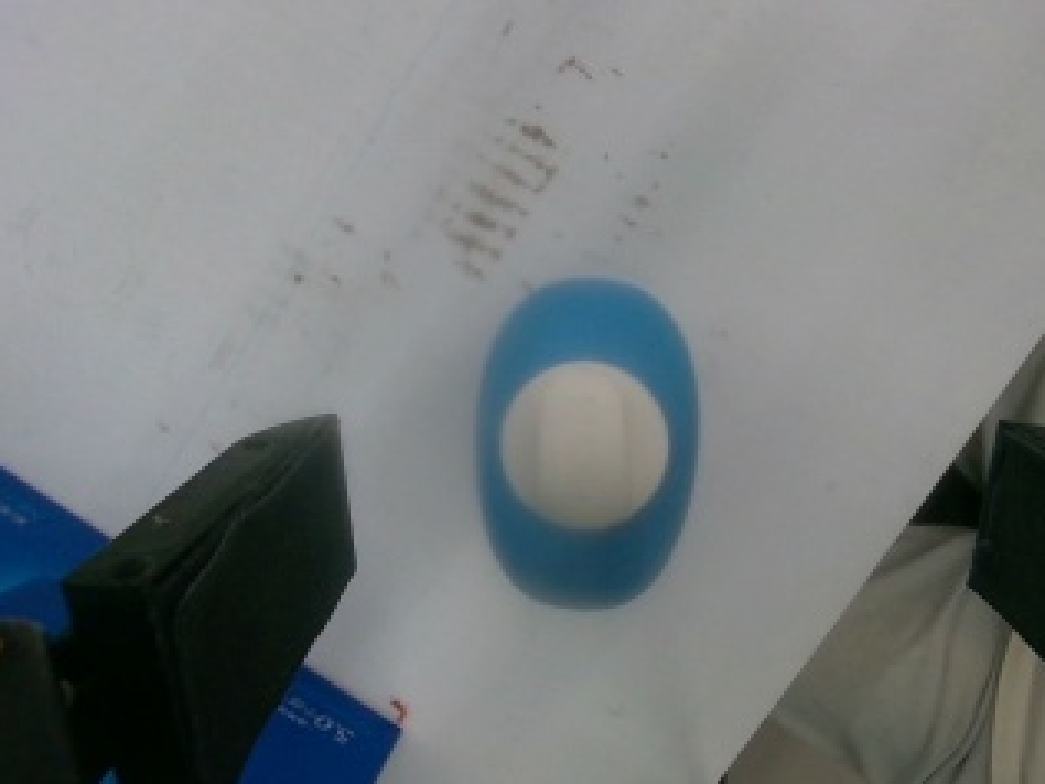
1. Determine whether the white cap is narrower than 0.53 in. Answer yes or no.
No.
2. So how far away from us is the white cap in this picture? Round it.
Close to 5 in.
